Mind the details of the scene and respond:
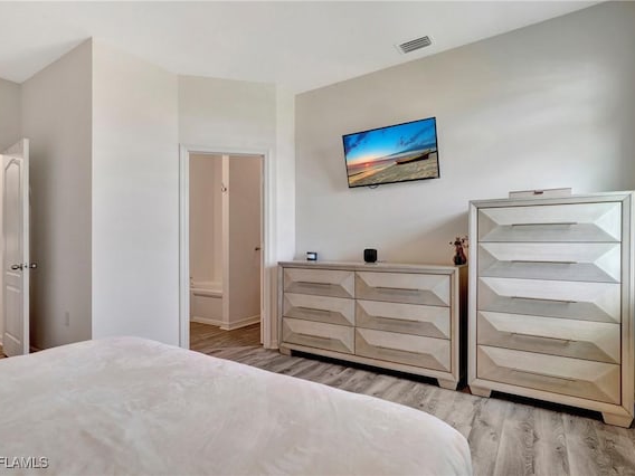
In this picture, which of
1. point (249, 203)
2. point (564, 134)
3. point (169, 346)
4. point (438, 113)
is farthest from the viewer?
point (249, 203)

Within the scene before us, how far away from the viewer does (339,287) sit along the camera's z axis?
3.09 meters

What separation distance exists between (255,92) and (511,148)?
253cm

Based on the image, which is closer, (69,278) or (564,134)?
(564,134)

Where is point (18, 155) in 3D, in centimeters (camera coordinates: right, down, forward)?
(-268, -74, 324)

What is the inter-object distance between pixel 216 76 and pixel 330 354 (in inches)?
116

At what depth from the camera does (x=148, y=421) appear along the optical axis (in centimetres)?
94

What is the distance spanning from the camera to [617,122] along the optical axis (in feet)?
7.75

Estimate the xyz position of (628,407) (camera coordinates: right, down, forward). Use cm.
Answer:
(181, 98, 197)

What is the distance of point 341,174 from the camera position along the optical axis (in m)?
3.63

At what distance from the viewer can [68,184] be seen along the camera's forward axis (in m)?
3.12

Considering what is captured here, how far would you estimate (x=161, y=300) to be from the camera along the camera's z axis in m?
3.34

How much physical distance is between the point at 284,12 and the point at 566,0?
6.47ft

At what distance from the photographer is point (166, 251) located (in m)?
3.38

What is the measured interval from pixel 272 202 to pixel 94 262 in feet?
5.47

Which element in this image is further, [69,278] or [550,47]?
[69,278]

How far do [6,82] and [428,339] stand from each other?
482 centimetres

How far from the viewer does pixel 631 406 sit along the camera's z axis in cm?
197

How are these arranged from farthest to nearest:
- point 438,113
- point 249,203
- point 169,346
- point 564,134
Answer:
point 249,203
point 438,113
point 564,134
point 169,346

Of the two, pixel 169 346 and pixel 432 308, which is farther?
pixel 432 308

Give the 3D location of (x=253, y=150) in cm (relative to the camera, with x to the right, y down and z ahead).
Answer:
(-66, -91, 368)

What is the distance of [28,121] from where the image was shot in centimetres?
370

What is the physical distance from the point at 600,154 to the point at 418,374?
2090 mm
